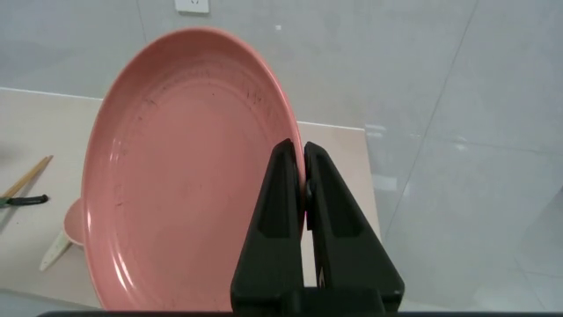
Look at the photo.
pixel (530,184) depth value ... 81.5 cm
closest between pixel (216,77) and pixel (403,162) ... pixel (216,77)
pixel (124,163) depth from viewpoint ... 17.9 cm
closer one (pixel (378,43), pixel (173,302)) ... pixel (173,302)
